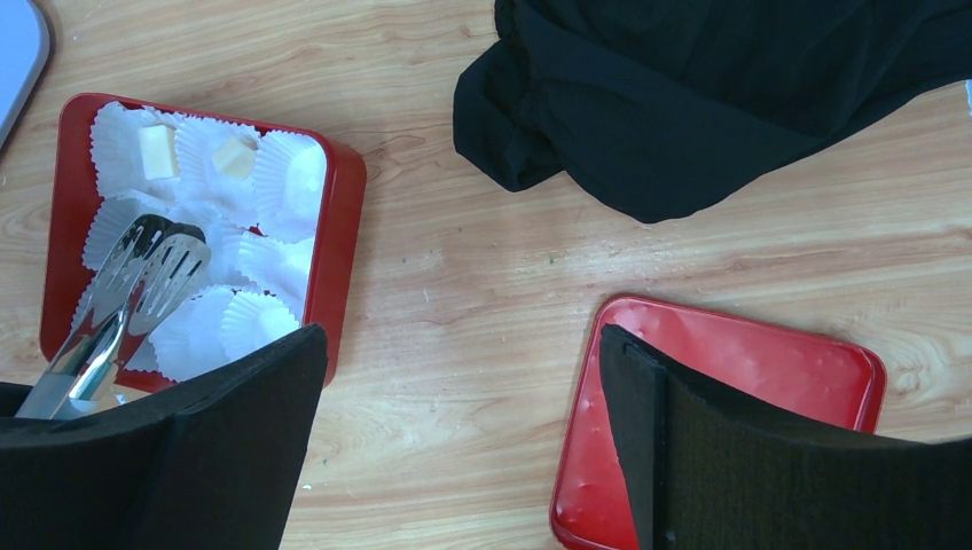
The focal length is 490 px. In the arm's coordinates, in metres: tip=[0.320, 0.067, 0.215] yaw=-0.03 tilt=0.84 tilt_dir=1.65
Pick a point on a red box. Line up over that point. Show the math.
Red box: at (76, 201)
Going straight down, the gripper lands at: (508, 289)
Offset right in the picture ≈ -0.288 m
Offset up in the picture ≈ 0.061 m
Picture right, in the arm's axes = (cos(yaw), sin(yaw)) = (cos(-0.03), sin(-0.03)) = (1.000, -0.030)
Picture up, in the arm's axes = (-sin(yaw), cos(yaw)) = (0.030, 1.000)
Move = offset right × picture right + offset up × picture up = -0.288 × (1.000, -0.030) + 0.061 × (0.030, 1.000) = (-0.286, 0.070) m
New position = tip + move = (0.320, 0.067) + (-0.286, 0.070) = (0.034, 0.137) m
Distance to move = √((-0.286)² + 0.070²) = 0.294 m
Lined up before the move (within 0.02 m)? 0.294 ≥ 0.02, so no
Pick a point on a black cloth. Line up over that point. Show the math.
Black cloth: at (666, 97)
Going straight down, the gripper lands at: (508, 289)
Offset right in the picture ≈ 0.087 m
Offset up in the picture ≈ 0.105 m
Picture right, in the arm's axes = (cos(yaw), sin(yaw)) = (cos(-0.03), sin(-0.03)) = (1.000, -0.030)
Picture up, in the arm's axes = (-sin(yaw), cos(yaw)) = (0.030, 1.000)
Move = offset right × picture right + offset up × picture up = 0.087 × (1.000, -0.030) + 0.105 × (0.030, 1.000) = (0.090, 0.102) m
New position = tip + move = (0.320, 0.067) + (0.090, 0.102) = (0.410, 0.169) m
Distance to move = √(0.090² + 0.102²) = 0.136 m
Lined up before the move (within 0.02 m)? 0.136 ≥ 0.02, so no
